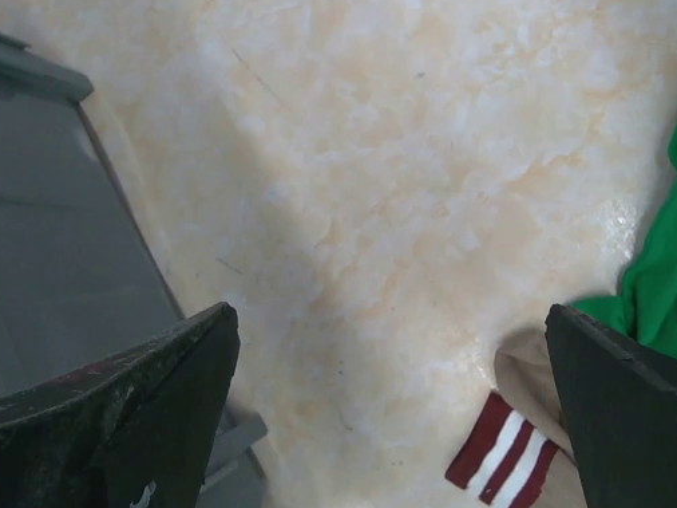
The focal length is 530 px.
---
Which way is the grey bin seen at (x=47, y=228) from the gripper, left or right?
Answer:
Left
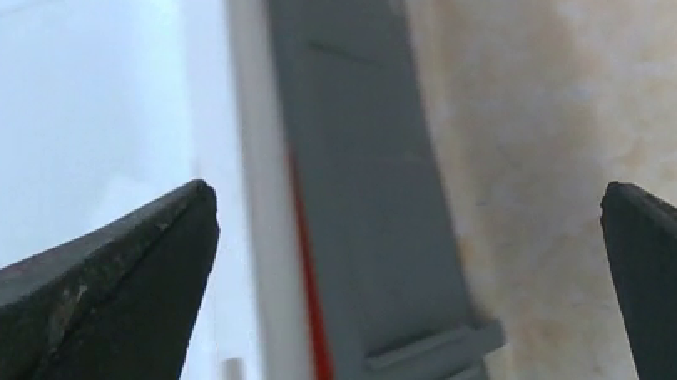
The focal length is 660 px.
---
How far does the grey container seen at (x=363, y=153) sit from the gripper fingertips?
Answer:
25.8 cm
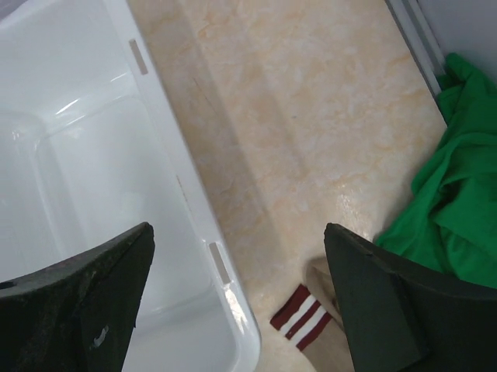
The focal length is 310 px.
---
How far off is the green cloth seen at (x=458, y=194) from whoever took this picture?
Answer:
33.5 cm
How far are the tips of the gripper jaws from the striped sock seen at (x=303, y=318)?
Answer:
29.8 cm
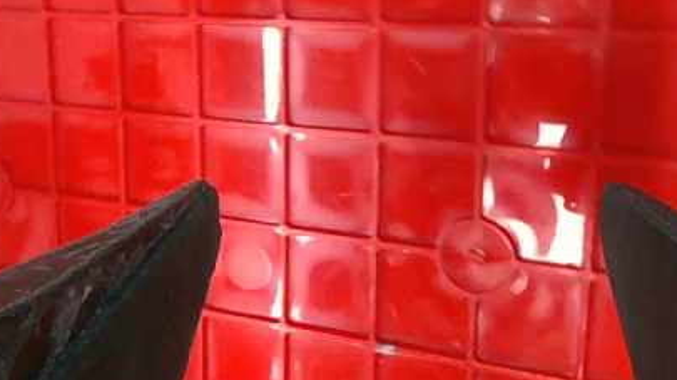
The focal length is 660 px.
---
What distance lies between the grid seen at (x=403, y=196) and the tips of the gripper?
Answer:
9.1 cm
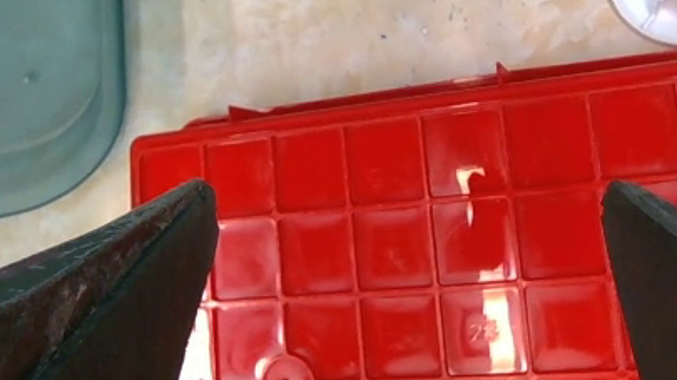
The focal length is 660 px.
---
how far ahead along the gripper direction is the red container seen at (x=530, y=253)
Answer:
5.6 cm
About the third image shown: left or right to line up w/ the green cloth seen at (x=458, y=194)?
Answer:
Right
